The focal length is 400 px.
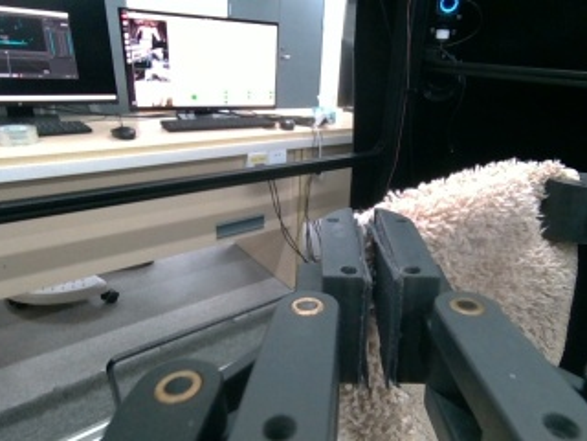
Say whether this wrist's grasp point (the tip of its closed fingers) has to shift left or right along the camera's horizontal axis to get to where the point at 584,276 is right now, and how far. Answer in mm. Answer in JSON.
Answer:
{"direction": "right", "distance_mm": 789}

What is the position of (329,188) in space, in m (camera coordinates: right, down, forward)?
(0.160, -0.141, 1.749)

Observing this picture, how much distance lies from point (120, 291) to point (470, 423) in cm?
193.2

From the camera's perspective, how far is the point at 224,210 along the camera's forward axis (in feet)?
5.02

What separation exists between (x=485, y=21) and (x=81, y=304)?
184.0 cm

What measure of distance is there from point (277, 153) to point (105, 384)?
3.192ft

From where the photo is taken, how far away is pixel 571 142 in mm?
1056

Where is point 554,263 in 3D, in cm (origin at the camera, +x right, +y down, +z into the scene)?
(11.2, 1.8, 16.2)

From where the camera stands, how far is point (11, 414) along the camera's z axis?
4.038 ft

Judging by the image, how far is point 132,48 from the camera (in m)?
1.43

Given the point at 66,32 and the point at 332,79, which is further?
the point at 332,79

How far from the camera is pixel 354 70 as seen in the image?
1.27 m

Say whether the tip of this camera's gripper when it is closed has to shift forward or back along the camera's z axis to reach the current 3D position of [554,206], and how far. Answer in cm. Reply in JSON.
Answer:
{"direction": "forward", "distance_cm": 4.4}

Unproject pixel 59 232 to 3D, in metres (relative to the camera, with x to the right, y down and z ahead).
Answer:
(-0.697, 0.036, 1.241)

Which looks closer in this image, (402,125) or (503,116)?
(503,116)

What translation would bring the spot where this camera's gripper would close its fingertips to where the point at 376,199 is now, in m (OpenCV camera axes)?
(0.296, -0.087, 1.363)

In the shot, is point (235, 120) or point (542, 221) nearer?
point (542, 221)

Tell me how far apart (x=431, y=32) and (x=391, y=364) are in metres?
1.43

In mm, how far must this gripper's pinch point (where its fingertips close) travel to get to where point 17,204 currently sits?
945

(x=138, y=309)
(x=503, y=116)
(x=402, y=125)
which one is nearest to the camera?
(x=503, y=116)

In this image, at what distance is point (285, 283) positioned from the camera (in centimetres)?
188.7

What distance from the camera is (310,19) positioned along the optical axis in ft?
11.51

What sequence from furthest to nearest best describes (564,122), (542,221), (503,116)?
(503,116)
(564,122)
(542,221)

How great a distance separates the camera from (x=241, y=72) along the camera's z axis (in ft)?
5.45

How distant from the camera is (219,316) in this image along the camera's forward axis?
165.8 cm

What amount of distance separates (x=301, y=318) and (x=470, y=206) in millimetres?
100
